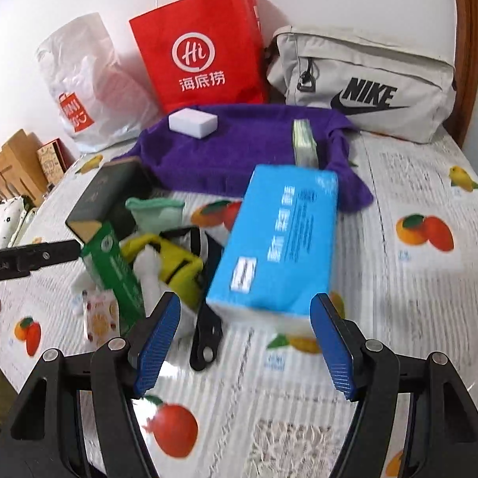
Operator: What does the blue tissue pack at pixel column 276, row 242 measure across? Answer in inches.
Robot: around 3.4 in
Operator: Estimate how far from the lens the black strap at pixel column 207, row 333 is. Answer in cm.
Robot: around 19.3 cm
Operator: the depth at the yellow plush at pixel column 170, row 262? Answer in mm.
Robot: around 236 mm
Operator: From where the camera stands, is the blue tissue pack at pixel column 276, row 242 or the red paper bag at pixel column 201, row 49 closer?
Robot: the blue tissue pack
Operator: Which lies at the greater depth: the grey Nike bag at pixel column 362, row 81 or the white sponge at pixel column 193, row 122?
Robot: the white sponge
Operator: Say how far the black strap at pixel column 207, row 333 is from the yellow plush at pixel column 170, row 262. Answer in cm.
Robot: around 8.3 cm
